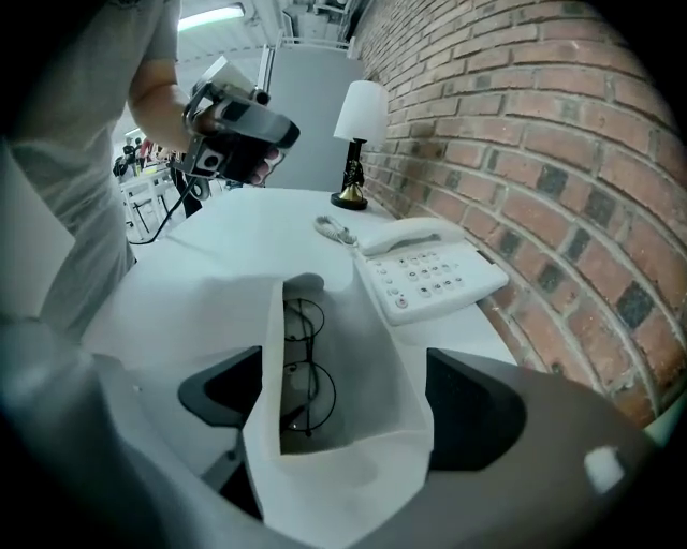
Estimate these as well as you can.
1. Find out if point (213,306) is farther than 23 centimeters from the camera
no
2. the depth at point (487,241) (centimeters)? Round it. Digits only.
23
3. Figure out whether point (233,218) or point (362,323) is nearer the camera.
point (362,323)
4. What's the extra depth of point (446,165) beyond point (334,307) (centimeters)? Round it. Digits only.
11
